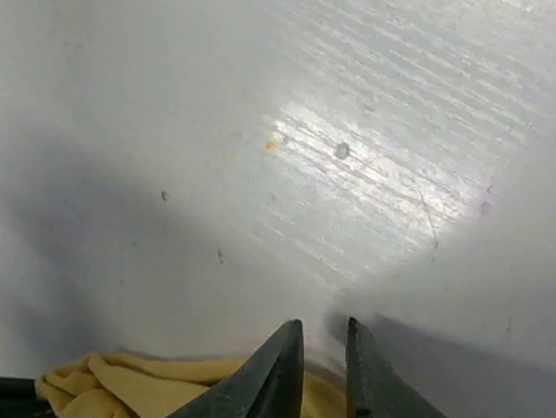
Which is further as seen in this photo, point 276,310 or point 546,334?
point 276,310

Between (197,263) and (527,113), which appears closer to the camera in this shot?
(527,113)

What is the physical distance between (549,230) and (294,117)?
67 mm

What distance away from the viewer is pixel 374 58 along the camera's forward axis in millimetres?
134

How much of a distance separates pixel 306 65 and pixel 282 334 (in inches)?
2.54

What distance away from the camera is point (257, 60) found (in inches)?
6.01

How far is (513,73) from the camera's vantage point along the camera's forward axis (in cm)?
11.7

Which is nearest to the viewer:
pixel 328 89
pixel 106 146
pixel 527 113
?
pixel 527 113

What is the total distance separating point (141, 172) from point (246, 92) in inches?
1.90

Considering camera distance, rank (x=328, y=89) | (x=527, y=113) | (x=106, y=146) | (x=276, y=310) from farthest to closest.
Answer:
(x=106, y=146)
(x=276, y=310)
(x=328, y=89)
(x=527, y=113)

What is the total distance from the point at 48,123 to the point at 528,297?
0.16m

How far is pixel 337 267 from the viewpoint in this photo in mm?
151

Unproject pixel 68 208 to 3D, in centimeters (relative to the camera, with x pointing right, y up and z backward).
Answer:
(-7.2, 0.0, -21.0)

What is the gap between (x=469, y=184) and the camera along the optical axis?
12.6cm

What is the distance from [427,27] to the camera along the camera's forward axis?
12.6 centimetres

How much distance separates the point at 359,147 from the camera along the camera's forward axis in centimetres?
14.1

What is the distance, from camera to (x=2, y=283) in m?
0.25

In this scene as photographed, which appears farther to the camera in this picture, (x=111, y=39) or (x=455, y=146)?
(x=111, y=39)

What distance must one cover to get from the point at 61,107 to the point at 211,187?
0.07 m

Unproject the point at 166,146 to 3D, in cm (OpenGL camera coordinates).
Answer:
(-3.2, 1.8, -17.7)

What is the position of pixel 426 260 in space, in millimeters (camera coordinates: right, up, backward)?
(35, -12, -136)

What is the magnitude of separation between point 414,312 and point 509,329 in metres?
0.02

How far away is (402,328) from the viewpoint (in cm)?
14.3
